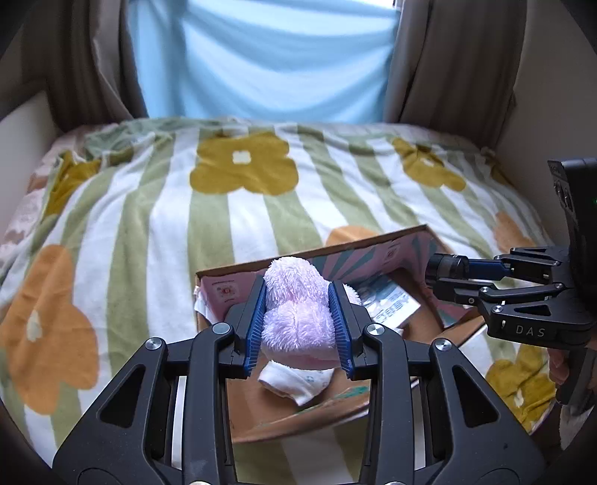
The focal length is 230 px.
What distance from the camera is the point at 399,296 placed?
0.284 m

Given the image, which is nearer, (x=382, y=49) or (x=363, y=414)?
(x=363, y=414)

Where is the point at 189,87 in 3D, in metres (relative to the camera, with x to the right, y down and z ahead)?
(-0.439, -0.564, 0.719)

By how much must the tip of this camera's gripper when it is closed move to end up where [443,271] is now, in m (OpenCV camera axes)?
(0.118, 0.000, 0.028)

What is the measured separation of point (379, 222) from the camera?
43.9 centimetres

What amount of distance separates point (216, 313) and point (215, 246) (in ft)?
0.401

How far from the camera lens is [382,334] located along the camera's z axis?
0.075 metres

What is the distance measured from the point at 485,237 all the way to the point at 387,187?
0.973 ft

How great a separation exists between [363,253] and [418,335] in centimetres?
15.5

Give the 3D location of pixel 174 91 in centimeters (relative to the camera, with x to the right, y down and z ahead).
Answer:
(-50.5, -55.1, 70.9)

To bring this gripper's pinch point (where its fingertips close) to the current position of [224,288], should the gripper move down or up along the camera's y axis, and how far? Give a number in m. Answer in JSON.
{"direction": "down", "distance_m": 0.033}

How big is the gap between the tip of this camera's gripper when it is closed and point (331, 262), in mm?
149

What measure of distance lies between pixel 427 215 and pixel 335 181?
0.236 metres

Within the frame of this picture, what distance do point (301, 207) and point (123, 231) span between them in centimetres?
32.4

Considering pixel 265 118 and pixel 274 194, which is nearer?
pixel 274 194

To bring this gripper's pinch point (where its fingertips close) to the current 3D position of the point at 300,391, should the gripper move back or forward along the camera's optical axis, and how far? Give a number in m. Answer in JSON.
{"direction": "forward", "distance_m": 0.070}

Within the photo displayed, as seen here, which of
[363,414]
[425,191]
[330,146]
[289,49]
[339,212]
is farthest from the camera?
[289,49]

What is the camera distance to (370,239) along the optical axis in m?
0.274

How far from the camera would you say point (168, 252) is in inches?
11.90

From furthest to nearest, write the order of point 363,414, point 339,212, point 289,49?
point 289,49 > point 339,212 > point 363,414

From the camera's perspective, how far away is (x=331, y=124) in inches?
31.34

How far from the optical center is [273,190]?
459 millimetres

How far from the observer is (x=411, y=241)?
313 millimetres

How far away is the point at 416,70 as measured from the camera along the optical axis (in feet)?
2.220

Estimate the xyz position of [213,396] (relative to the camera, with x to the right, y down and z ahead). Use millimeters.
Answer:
(-24, 46, 48)

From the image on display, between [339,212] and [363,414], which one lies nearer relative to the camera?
[363,414]

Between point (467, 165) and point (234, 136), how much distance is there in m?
0.857
